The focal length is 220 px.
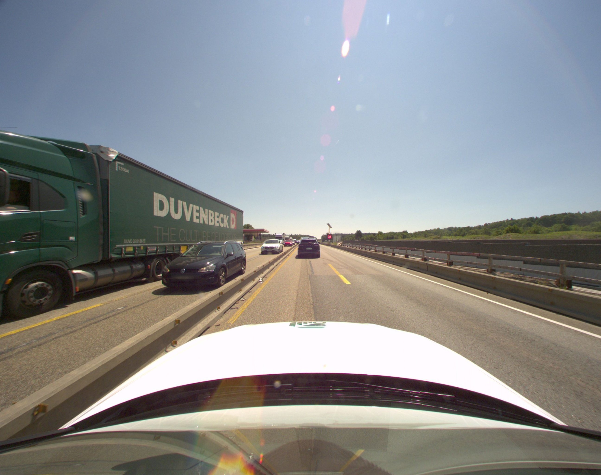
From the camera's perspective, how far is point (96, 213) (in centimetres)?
585

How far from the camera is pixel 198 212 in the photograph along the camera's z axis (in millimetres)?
11366

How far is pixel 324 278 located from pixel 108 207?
22.9 feet

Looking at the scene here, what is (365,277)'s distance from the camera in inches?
343

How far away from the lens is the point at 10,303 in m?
4.26

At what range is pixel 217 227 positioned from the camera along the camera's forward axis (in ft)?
45.8

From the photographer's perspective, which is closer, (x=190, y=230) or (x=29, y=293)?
(x=29, y=293)

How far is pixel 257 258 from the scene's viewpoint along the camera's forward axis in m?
18.2

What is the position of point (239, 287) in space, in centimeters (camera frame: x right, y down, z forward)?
(-172, 133, 592)

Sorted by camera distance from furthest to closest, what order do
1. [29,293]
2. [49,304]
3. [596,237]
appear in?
[596,237] → [49,304] → [29,293]

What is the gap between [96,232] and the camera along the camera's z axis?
19.2 ft

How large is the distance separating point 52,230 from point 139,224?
2.56 metres

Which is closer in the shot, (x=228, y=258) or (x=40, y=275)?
(x=40, y=275)

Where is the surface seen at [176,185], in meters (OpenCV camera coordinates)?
(-5.41, -2.11, 9.46)

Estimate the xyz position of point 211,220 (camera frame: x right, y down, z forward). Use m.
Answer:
(-5.41, -0.87, 13.10)

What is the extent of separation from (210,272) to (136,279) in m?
3.12

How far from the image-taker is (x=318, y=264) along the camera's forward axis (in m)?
13.0

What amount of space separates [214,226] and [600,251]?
4336cm

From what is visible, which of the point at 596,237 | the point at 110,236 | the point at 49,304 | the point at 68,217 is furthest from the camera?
the point at 596,237

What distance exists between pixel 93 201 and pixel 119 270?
209 cm

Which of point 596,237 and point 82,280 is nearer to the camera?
point 82,280

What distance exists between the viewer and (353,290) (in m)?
6.55

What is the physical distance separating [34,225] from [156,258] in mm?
4154
